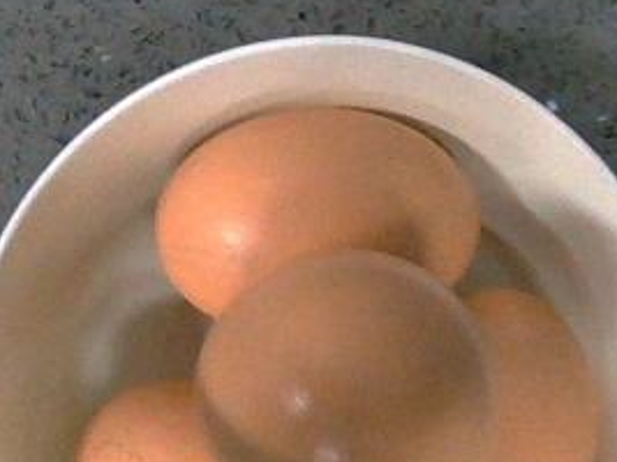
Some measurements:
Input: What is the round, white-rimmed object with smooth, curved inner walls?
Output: A white bowl
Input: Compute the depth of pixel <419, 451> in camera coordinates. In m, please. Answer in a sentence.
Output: Seen from the camera, pixel <419, 451> lies at a depth of 0.123 m.
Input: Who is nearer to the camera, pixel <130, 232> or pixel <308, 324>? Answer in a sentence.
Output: When pixel <130, 232> and pixel <308, 324> are compared by distance to the camera, the closer is pixel <308, 324>.
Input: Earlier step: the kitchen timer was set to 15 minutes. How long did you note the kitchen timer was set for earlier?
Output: The kitchen timer was set for 15 minutes.
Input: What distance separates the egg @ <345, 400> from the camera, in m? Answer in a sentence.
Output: The depth of the egg @ <345, 400> is 0.122 m.
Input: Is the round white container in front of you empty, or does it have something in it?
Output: It has several brown eggs in it.
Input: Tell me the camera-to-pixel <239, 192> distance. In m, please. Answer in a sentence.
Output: From the lens, pixel <239, 192> is about 0.156 m away.
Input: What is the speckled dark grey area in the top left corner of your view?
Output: A countertop
